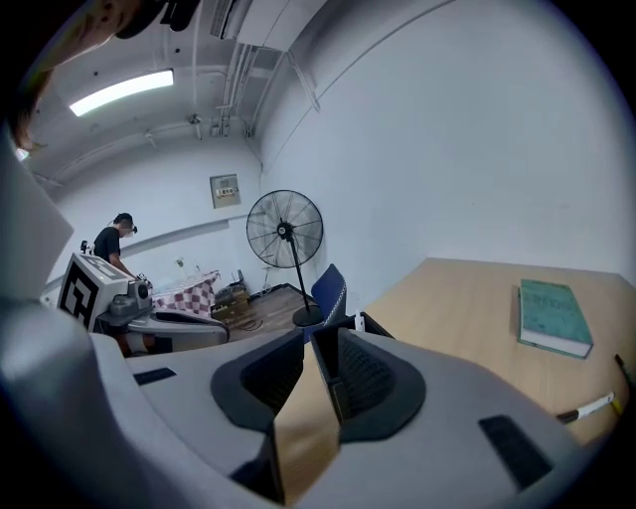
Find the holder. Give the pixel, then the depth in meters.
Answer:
(374, 326), 0.182 meters

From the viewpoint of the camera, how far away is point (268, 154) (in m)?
1.96

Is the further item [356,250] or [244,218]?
[244,218]

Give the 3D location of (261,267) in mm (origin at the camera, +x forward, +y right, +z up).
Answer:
(2540, -1003, -205)

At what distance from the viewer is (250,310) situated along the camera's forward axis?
80.28 inches

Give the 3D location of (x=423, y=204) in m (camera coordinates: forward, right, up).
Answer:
(0.640, 0.524, 0.260)

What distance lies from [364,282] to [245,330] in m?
1.45

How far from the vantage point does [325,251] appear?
1.45m

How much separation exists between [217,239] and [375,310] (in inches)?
98.89

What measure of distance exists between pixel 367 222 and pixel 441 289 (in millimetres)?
673

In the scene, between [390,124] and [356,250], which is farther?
[356,250]

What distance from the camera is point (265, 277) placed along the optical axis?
101.75 inches

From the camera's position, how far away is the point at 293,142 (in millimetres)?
1385

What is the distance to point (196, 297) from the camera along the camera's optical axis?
1.09 metres

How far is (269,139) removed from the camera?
181.9cm

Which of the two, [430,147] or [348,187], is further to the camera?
[348,187]

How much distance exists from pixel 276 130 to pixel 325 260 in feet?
5.95

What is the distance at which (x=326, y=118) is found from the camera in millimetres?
938
